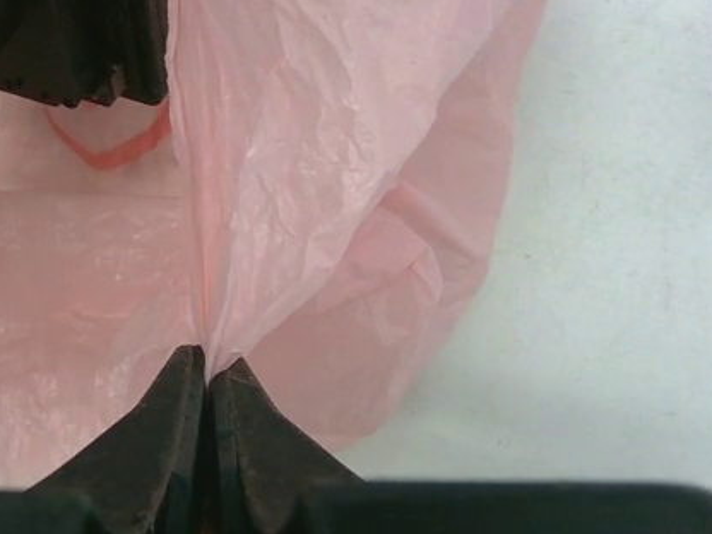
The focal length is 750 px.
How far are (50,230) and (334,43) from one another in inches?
5.95

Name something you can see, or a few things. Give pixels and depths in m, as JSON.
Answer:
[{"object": "bag", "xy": [322, 69], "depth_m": 0.181}]

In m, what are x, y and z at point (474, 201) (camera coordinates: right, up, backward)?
(0.043, 0.025, -0.293)

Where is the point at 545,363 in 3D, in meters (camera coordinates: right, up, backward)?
(0.071, -0.037, -0.303)

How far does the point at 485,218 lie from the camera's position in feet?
0.968

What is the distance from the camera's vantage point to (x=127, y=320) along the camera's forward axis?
0.890 ft

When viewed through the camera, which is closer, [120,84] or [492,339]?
[120,84]

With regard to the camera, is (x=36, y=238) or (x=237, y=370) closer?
(x=237, y=370)

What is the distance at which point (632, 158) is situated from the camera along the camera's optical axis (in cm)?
30.9

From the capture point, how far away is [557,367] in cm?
30.4

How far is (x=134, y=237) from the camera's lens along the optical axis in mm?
278

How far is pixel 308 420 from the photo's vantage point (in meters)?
0.278

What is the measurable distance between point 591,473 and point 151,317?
0.589ft

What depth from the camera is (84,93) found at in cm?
19.8

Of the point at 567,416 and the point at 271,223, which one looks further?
the point at 567,416

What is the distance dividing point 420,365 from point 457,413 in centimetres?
2.6

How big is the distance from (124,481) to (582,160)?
0.263 metres

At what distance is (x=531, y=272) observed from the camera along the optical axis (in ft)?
0.995
